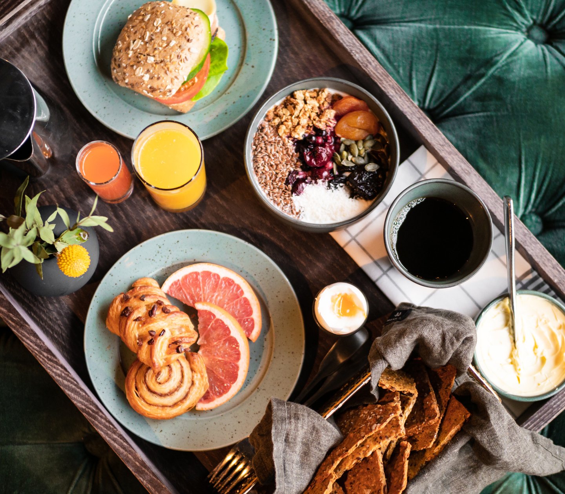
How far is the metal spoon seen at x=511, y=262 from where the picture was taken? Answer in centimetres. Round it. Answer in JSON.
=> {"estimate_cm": 64}
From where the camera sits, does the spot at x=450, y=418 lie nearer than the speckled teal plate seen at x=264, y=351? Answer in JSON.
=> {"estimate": true}
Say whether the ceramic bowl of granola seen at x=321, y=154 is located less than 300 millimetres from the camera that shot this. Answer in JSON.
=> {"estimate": false}
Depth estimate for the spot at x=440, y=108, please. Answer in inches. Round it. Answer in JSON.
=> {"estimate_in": 28}
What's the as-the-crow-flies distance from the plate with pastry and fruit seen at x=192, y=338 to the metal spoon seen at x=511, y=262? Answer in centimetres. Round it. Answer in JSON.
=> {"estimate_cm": 30}
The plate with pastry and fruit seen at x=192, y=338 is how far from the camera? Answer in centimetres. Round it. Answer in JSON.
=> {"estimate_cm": 64}
